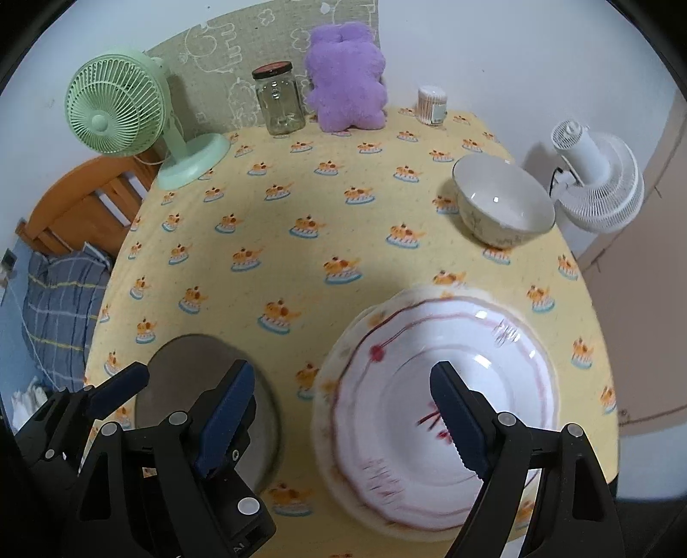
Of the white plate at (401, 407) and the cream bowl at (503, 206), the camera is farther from the cream bowl.
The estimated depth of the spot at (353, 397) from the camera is 6.9 inches.
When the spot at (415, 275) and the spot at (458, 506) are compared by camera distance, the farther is the spot at (415, 275).
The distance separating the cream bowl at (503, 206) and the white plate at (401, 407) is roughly 10.4 inches.
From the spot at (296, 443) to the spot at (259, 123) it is 23.3 inches.
